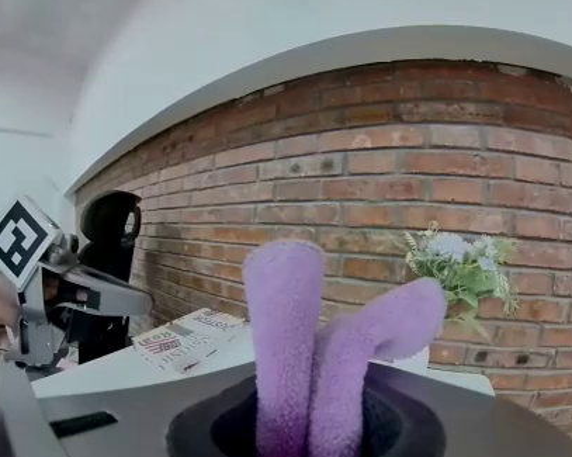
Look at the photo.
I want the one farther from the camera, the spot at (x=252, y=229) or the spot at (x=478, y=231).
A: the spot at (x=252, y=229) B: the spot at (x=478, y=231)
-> A
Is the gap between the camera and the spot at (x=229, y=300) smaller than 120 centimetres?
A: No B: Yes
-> B
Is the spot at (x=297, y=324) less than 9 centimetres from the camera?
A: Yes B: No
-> A
